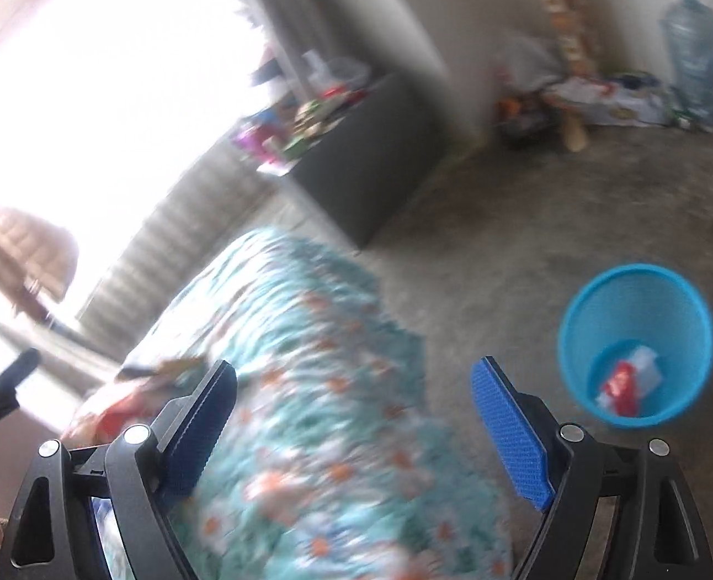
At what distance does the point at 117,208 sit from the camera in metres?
1.976

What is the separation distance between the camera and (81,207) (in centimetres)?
181.2

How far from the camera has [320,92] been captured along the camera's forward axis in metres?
1.083

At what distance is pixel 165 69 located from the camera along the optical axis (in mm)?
1675

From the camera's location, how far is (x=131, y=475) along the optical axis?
0.056 meters

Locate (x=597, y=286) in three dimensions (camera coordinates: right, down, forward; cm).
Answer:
(38.4, -0.2, 44.4)

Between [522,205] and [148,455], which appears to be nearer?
[148,455]

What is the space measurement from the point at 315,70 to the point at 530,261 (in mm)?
1042

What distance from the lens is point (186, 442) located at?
0.260 feet

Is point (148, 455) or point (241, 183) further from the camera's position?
point (241, 183)

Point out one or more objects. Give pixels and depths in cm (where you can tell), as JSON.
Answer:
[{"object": "teal flowered cloth", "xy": [325, 411]}, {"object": "dark cabinet", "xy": [369, 168], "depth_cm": 116.2}, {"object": "blue mesh bin", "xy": [637, 344]}]

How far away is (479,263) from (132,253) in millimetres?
2404

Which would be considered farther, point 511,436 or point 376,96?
point 376,96

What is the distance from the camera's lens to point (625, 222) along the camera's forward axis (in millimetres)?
671

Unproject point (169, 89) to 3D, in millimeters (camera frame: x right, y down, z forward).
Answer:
(-1271, -1347, 1762)

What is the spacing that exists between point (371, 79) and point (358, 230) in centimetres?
57.5

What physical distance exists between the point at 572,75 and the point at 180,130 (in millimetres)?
2325

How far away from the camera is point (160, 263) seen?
2.297m
